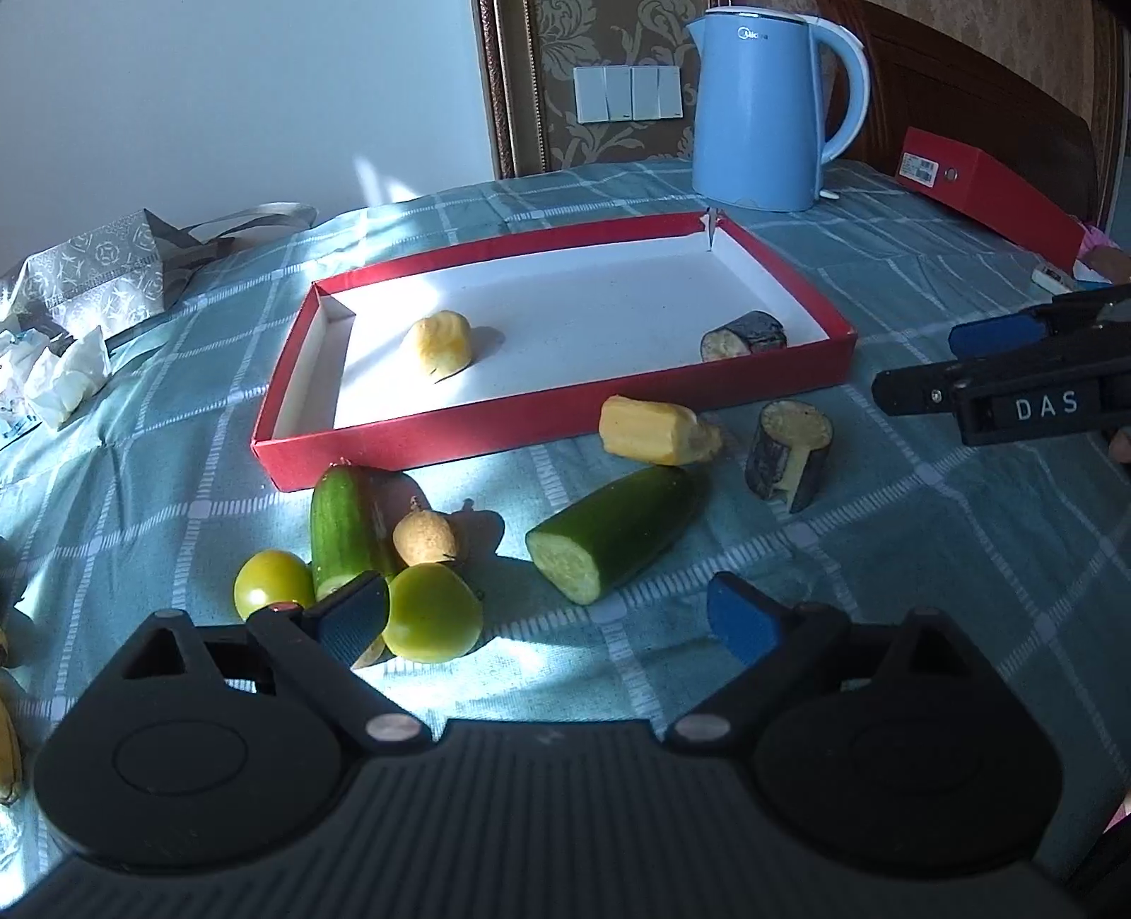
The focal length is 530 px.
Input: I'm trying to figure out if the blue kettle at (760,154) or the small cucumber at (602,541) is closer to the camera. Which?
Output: the small cucumber
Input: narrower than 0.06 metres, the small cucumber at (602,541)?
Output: yes
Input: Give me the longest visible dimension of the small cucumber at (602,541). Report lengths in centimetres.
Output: 7.0 centimetres
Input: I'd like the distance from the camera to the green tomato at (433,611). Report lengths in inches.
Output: 6.3 inches
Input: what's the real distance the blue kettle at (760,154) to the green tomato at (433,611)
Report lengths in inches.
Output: 21.2 inches
